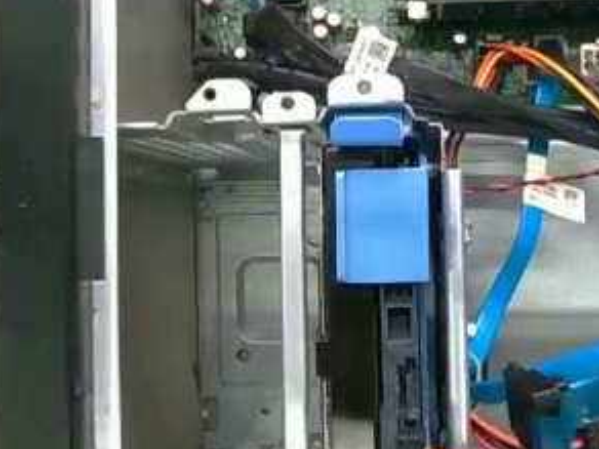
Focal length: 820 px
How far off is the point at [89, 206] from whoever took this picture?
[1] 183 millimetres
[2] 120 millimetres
1
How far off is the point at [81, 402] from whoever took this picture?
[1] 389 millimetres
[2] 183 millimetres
2
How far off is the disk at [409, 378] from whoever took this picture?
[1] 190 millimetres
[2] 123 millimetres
1
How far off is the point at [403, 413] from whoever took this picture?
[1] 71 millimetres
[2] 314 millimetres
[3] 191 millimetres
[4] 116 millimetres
3
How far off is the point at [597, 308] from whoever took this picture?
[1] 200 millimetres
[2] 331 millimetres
2
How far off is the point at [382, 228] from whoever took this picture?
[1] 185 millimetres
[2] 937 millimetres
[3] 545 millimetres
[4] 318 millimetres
1
